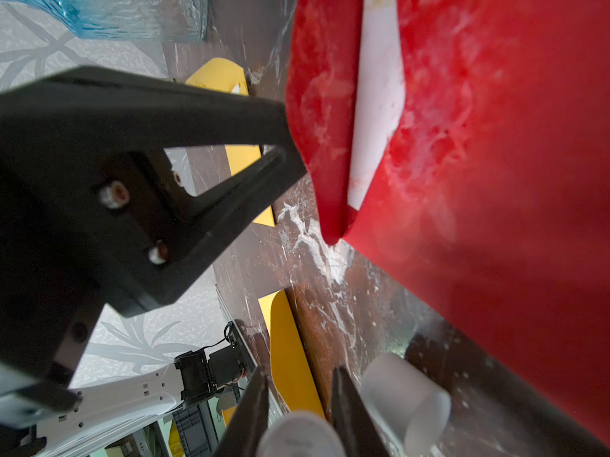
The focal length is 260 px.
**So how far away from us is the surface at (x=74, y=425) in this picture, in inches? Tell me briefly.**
12.4 inches from the camera.

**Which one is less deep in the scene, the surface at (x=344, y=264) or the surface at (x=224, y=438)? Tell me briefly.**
the surface at (x=224, y=438)

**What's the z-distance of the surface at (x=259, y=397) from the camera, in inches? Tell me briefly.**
Looks like 3.0 inches.

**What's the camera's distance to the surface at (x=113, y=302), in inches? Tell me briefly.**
Depth: 3.3 inches.

